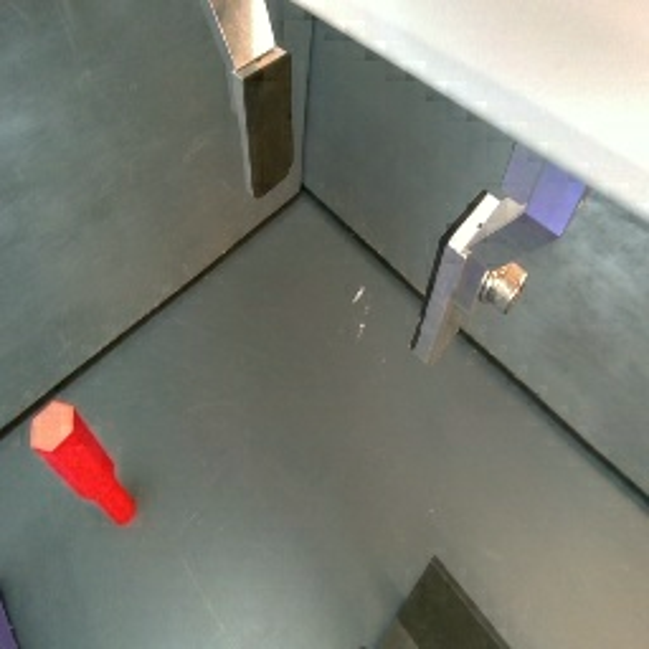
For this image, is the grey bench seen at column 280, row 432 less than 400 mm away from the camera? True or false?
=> True
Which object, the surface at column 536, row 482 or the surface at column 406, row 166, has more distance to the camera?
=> The surface at column 406, row 166 is further.
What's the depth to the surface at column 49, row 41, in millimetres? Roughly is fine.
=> Around 309 mm.
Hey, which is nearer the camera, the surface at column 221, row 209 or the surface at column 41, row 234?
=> The surface at column 41, row 234 is the nearer one.
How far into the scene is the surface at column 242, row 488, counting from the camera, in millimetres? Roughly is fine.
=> 289 mm, roughly.
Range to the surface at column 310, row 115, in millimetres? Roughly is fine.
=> It's roughly 426 mm from the lens.
